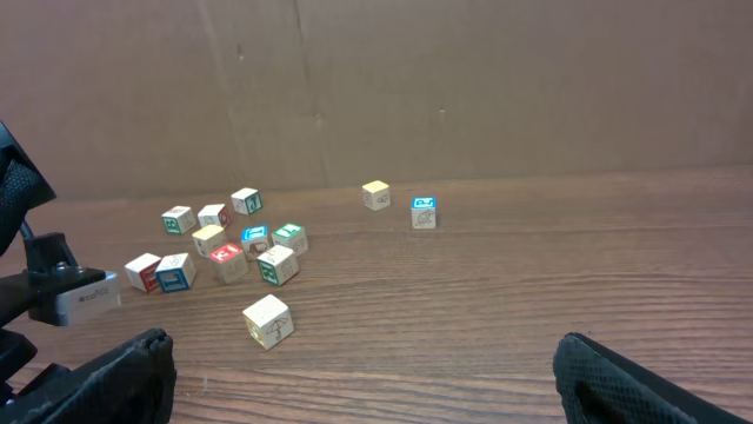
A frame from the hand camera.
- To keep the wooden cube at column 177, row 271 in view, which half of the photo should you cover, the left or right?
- Right
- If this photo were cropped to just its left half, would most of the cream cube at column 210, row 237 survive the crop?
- Yes
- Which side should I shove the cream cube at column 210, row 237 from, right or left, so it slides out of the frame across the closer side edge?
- Right
